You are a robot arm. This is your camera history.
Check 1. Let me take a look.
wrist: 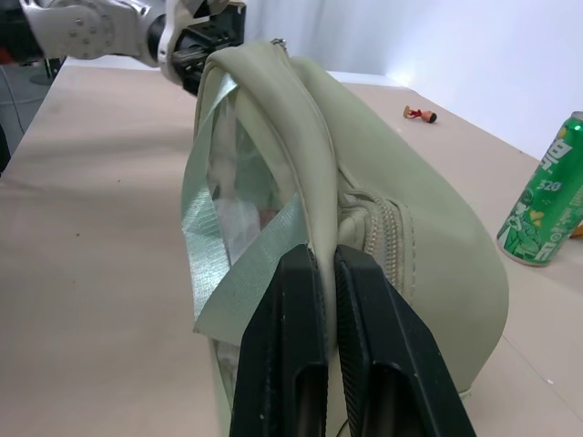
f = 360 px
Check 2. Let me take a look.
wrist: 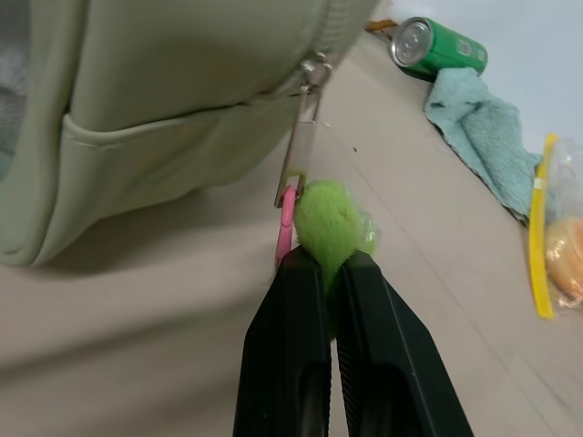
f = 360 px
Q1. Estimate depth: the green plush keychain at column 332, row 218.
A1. About 8.5 cm.

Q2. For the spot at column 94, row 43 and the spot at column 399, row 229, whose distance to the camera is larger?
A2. The spot at column 399, row 229.

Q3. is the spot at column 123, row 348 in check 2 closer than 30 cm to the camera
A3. Yes.

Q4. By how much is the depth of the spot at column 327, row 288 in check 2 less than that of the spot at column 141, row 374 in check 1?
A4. 12.3 cm.

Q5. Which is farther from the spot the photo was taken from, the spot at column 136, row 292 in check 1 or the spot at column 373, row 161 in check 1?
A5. The spot at column 136, row 292 in check 1.

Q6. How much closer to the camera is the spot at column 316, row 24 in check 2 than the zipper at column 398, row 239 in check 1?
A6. 2.8 cm.

